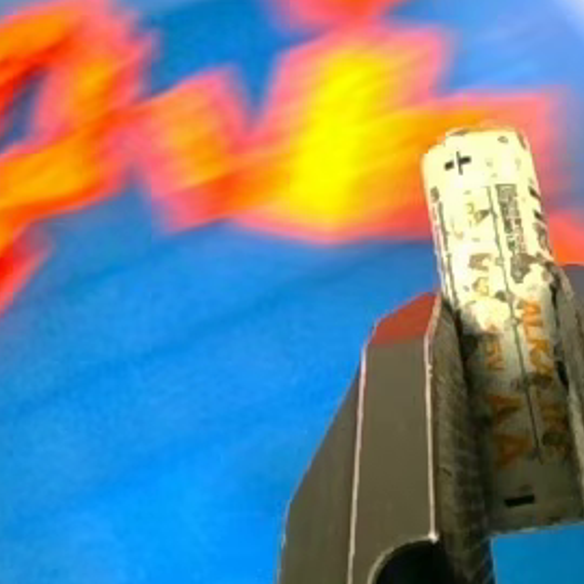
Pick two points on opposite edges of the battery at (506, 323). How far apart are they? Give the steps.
Real size ≈ 4.8 cm
Edges: (474, 131), (540, 526)
Size in pixels = √((540 - 474)² + (526 - 131)²) = 400 px
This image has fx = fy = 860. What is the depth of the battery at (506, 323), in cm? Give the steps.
Depth = focal length × real size / size in pixels = 860 × 4.8 / 400 = 10.3 cm
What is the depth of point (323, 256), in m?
0.203
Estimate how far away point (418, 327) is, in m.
0.087
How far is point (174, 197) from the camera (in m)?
0.207
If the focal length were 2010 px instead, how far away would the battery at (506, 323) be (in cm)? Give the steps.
Depth = focal length × real size / size in pixels = 2010 × 4.8 / 400 = 24.1 cm
